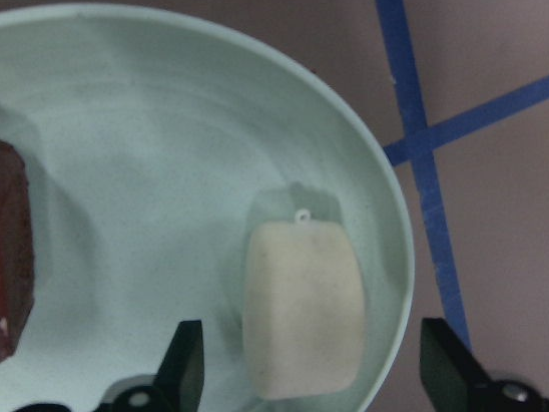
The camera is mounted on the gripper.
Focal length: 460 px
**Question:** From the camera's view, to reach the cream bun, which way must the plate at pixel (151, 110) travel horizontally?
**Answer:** right

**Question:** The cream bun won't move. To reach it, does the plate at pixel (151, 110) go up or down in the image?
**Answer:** down

